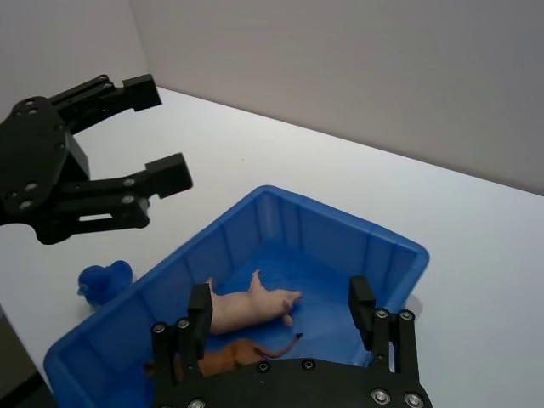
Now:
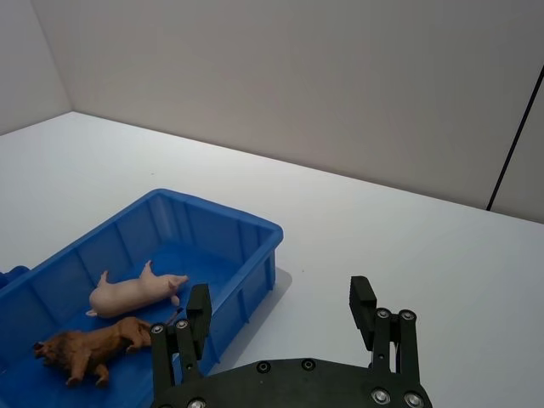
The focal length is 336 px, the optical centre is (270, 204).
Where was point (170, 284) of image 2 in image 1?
[284, 302]
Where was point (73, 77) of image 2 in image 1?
[155, 50]
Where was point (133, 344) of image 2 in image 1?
hidden
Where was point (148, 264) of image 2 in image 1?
[256, 274]
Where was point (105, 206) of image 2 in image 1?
[196, 193]
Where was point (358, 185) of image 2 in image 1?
[487, 188]
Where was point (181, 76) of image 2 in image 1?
[275, 49]
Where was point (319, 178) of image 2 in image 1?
[435, 175]
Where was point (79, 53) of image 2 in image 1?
[164, 24]
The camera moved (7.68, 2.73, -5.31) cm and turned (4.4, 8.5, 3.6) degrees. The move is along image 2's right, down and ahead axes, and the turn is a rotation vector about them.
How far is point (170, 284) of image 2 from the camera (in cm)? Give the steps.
Match in image 1: (284, 302)
Lens distortion: small
Without the rotation = (284, 302) rotated by (-4.4, -8.5, -3.6) degrees = (241, 332)
Disparity in x = 241 - 170 = 71 px
Pixels from centre = 241 - 270 = -29 px
Depth = (focal length * move right - pixels from centre * move ahead) / disparity = (336 * 7.68 - (-29) * (-5.31)) / 71 = (2580.48 - 153.99) / 71 = 2426.49 / 71 = 34.2 cm
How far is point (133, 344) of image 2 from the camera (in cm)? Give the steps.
Match in image 1: hidden, so can't triangulate
Estimated depth: about 29.1 cm
